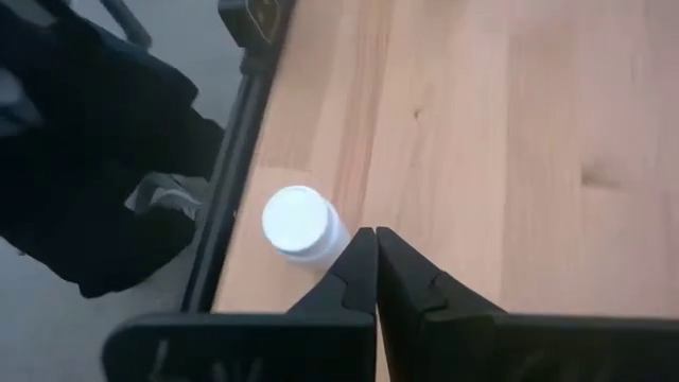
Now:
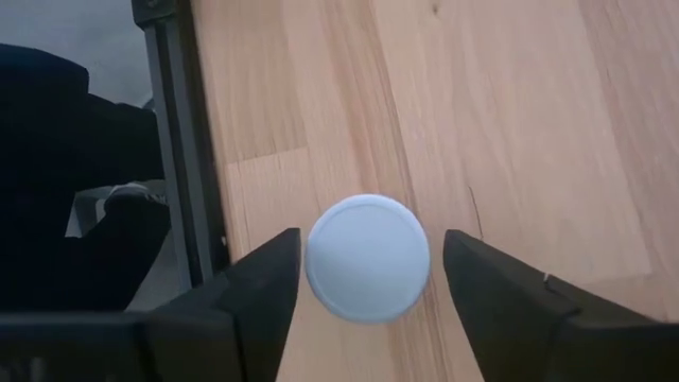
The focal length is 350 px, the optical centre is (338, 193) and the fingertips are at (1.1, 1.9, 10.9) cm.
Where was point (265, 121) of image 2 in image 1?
[289, 147]
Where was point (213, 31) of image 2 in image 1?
[282, 85]
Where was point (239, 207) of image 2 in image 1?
[252, 194]
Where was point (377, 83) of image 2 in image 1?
[364, 146]
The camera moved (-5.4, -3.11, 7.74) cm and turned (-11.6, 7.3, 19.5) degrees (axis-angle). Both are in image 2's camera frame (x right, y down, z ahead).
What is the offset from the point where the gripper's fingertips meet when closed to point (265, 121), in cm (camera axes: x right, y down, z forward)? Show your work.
Match in image 1: (289, 147)
Lens distortion: small
Corrected for the turn = (289, 147) rotated by (11.6, -7.3, -19.5) degrees = (214, 100)
Shift in x = 214 − 265 = -51 px
Pixels from centre = 214 − 338 = -124 px
Depth = (focal length × move right − pixels from centre × move ahead) / shift = (350 × (-5.4) − (-124) × 7.74) / (-51) = (-1890 − (-959.76)) / (-51) = -930.24 / (-51) = 18.2 cm
Right of the camera = (x − centre x) × depth / focal length = (265 − 338) × 18.2 / 350 = -3.8 cm
Down from the camera = (y − centre y) × depth / focal length = (121 − 193) × 18.2 / 350 = -3.7 cm
From the fingertips = (right, down, depth) − fingertips = (-3.8, -3.7, 18.2) − (1.1, 1.9, 10.9) = (-4.9, -5.6, 7.3) cm
Between the fingers? no
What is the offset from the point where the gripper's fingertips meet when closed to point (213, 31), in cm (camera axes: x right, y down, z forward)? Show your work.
Match in image 1: (282, 85)
Lens distortion: small
Corrected for the turn = (282, 85) rotated by (11.6, -7.3, -19.5) degrees = (179, 34)
Shift in x = 179 − 213 = -34 px
Pixels from centre = 179 − 338 = -159 px
Depth = (focal length × move right − pixels from centre × move ahead) / shift = (350 × (-5.4) − (-159) × 7.74) / (-34) = (-1890 − (-1230.66)) / (-34) = -659.34 / (-34) = 19.4 cm
Right of the camera = (x − centre x) × depth / focal length = (213 − 338) × 19.4 / 350 = -6.9 cm
Down from the camera = (y − centre y) × depth / focal length = (31 − 193) × 19.4 / 350 = -9.0 cm
From the fingertips = (right, down, depth) − fingertips = (-6.9, -9.0, 19.4) − (1.1, 1.9, 10.9) = (-8.0, -10.9, 8.5) cm
Between the fingers? no
